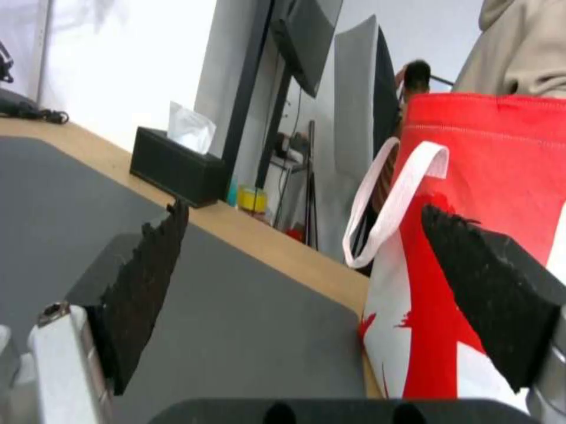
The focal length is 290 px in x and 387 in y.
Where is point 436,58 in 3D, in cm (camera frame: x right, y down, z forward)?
(140.2, -105.4, 259.8)

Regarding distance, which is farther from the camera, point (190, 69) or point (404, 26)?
point (404, 26)

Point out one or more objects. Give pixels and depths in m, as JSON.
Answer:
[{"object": "bag", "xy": [489, 177], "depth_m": 0.229}]

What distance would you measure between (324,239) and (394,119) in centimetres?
137.4

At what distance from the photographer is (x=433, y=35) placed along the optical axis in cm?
258.4

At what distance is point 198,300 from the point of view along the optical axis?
415 millimetres

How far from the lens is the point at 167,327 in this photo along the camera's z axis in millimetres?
346

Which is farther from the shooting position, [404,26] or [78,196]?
[404,26]

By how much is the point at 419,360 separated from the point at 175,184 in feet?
2.03

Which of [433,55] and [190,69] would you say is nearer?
[190,69]

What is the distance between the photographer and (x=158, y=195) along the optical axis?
68.4 centimetres

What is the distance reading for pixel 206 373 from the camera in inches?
12.45

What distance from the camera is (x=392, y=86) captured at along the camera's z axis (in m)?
1.75

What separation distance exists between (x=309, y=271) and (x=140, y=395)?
0.44 metres

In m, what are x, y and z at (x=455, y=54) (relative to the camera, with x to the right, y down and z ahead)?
(1.555, -1.064, 2.563)

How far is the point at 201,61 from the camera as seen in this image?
2.778 feet

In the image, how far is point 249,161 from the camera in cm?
132.2

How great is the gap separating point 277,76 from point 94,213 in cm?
109.1
